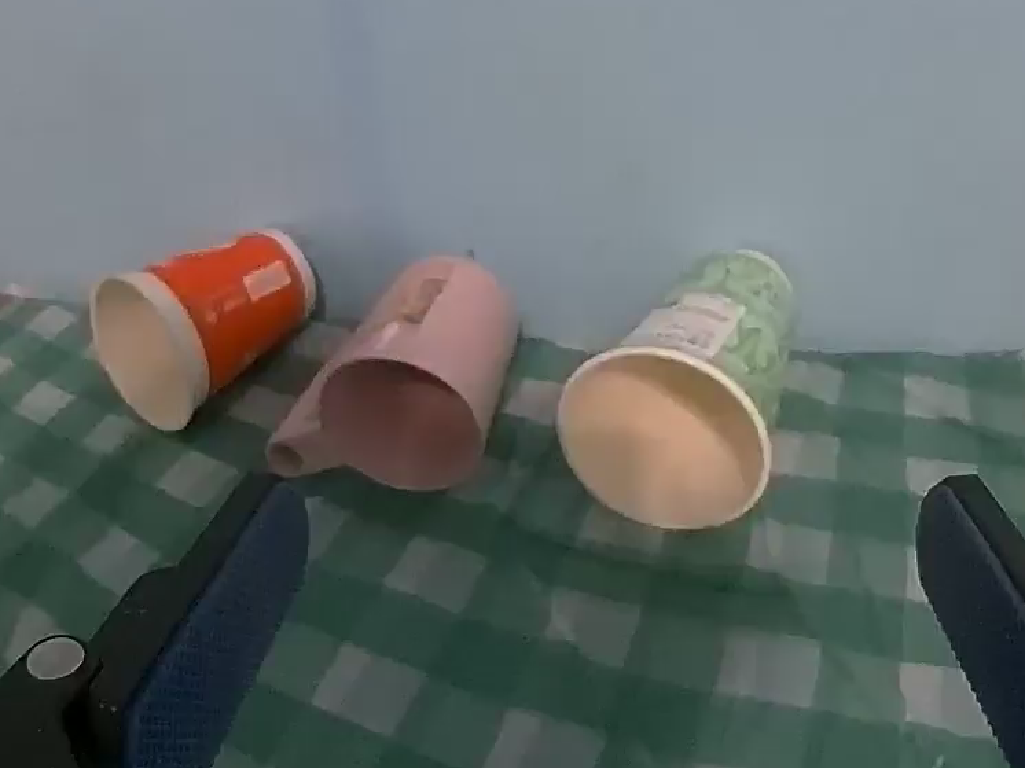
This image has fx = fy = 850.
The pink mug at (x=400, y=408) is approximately 7.4 cm in width.
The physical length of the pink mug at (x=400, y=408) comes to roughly 11.0 cm.
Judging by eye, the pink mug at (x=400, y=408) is 37.8 cm from the camera.
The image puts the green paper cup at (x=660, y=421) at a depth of 38.3 cm.
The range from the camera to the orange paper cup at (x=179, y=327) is 36.4 cm.
